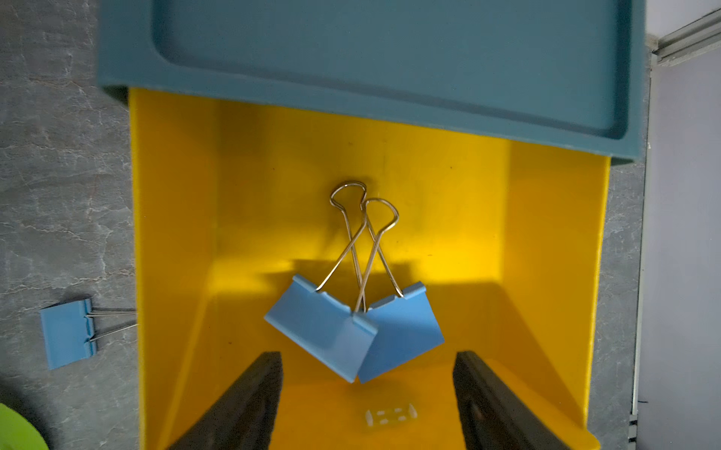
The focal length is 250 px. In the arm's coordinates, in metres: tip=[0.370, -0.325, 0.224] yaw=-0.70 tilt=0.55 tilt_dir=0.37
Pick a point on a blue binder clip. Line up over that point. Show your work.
Blue binder clip: at (334, 333)
Going straight down, the gripper lands at: (313, 269)
Error right in the picture ≈ -0.006 m, after correcting for the viewing angle (in raw pixels, the point is right of the landing spot)
Error up in the picture ≈ -0.002 m
Picture right, in the arm's axes = (cos(yaw), sin(yaw)) = (cos(-0.70), sin(-0.70)) = (0.765, -0.644)
Picture up, in the arm's axes = (-sin(yaw), cos(yaw)) = (0.644, 0.765)
Move = error right * picture right + error up * picture up = -0.006 * (0.765, -0.644) + (-0.002) * (0.644, 0.765) = (-0.006, 0.002) m
New position = tip + move = (0.370, -0.325) + (-0.006, 0.002) = (0.364, -0.323) m
Length of the move = sqrt((-0.006)^2 + 0.002^2) = 0.006 m
Already lined up (within 0.02 m)? 0.006 < 0.02, so yes
